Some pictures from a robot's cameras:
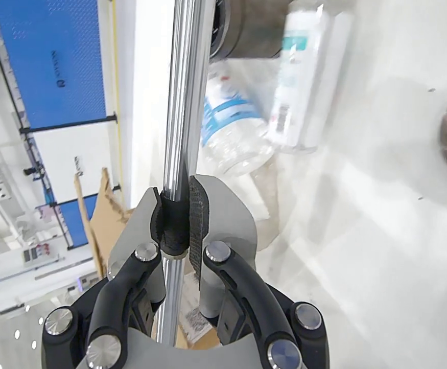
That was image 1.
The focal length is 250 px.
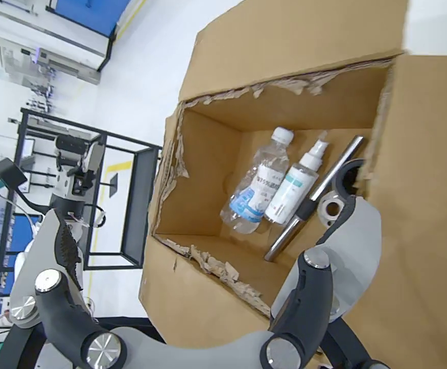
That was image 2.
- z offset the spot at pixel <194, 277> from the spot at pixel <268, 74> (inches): 2
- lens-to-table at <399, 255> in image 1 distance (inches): 7
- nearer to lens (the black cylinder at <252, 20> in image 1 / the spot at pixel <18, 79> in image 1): black cylinder at <252, 20> in image 1
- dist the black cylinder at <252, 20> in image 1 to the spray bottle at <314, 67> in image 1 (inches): 2
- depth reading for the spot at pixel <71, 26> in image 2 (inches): 143
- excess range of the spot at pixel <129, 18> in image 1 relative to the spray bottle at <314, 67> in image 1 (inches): 74
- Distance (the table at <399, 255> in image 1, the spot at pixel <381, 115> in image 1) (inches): 4
